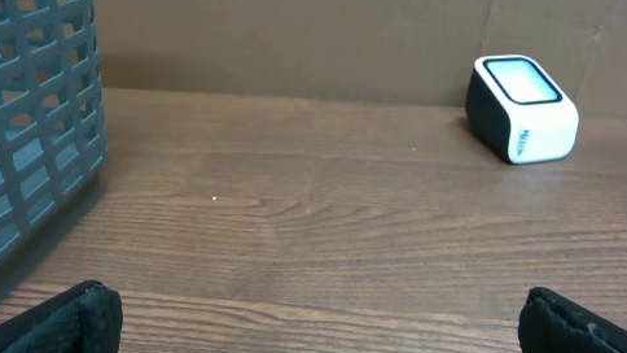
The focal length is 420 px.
TCP to the grey basket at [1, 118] along tool axis: 16.6 cm
the grey basket lateral offset from the fingertips: 19.0 cm left
